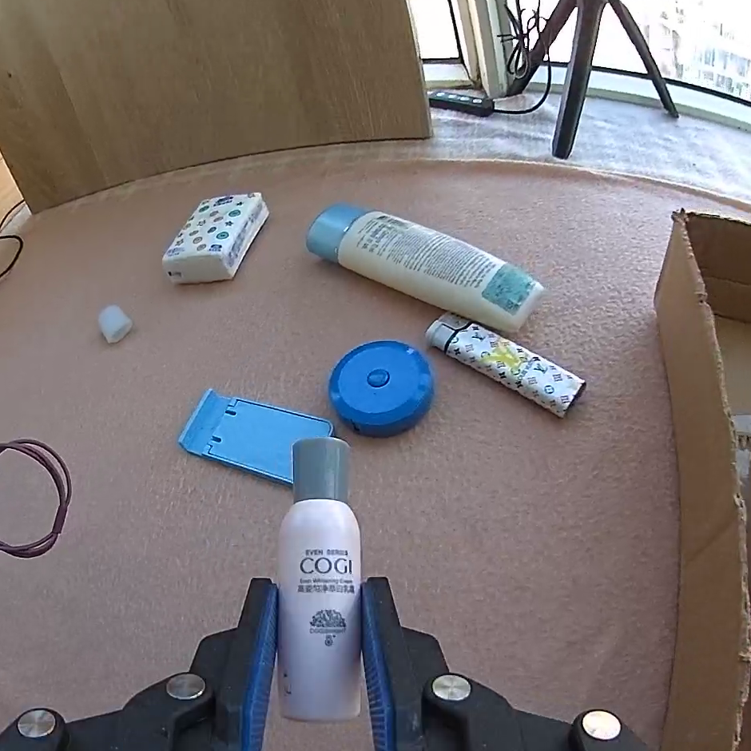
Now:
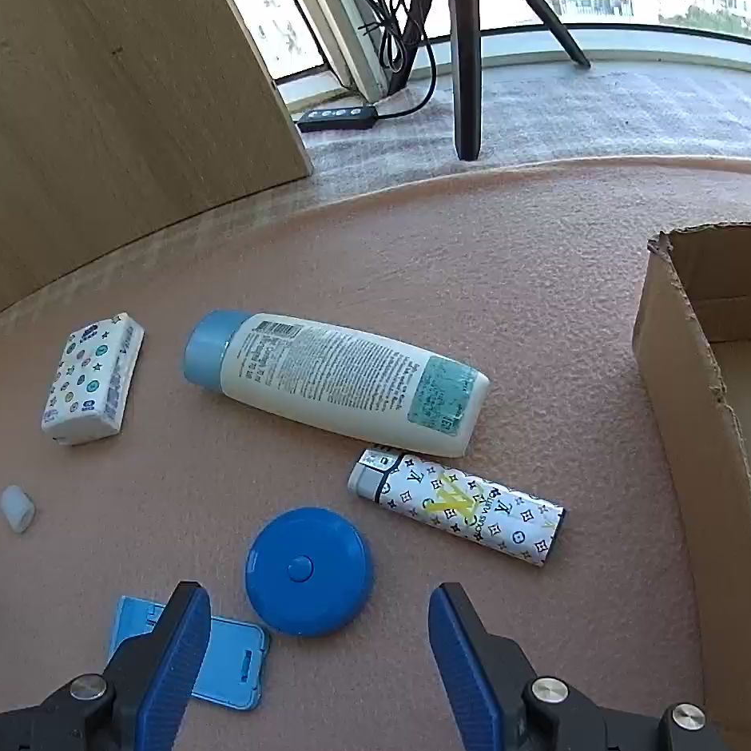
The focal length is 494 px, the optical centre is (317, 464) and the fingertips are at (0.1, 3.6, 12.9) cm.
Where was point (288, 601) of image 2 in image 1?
[363, 398]
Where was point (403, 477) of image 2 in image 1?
[469, 335]
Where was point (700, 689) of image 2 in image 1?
[676, 544]
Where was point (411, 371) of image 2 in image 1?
[489, 267]
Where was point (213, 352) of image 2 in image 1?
[336, 228]
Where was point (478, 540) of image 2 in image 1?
[517, 388]
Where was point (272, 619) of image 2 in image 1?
[346, 411]
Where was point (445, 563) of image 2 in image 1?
[488, 403]
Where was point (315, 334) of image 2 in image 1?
[421, 231]
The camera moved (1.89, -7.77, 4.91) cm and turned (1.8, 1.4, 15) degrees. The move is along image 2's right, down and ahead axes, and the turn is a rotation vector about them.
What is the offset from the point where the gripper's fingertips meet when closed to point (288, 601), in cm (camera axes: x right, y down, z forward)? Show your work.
Same point in image 1: (363, 398)
Lens distortion: small
With the camera's turn undone = (363, 398) rotated by (-1.8, -1.4, -15) degrees = (334, 406)
Disparity in y = 406 − 601 = -195 px
Pixels from centre = 406 − 464 = -58 px
Depth = (focal length × move down − pixels from centre × move ahead) ÷ disparity = (494 × (-7.77) − (-58) × 4.91) ÷ (-195) = (-3838.38 − (-284.78)) ÷ (-195) = -3553.6 ÷ (-195) = 18.2 cm
Right of the camera = (x − centre x) × depth ÷ focal length = (288 − 317) × 18.2 ÷ 494 = -1.1 cm
Down from the camera = (y − centre y) × depth ÷ focal length = (601 − 464) × 18.2 ÷ 494 = 5.0 cm
Offset = (right, down, depth) − fingertips = (-1.1, 5.0, 18.2) − (0.1, 3.6, 12.9) = (-1.2, 1.4, 5.3) cm
If I closed now, would that point be between the fingertips? no
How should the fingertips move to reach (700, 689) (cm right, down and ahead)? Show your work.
Same point in image 1: (676, 544)
Lens distortion: too large to triangulate
Depth by eye ≈ 11.8 cm
Right of the camera ≈ 13.2 cm
Down from the camera ≈ 7.7 cm
Offset = (right, down, depth) − fingertips = (13.2, 7.7, 11.8) − (0.1, 3.6, 12.9) = (13.1, 4.1, -1.1) cm
If I closed now, would that point be between the fingertips? no
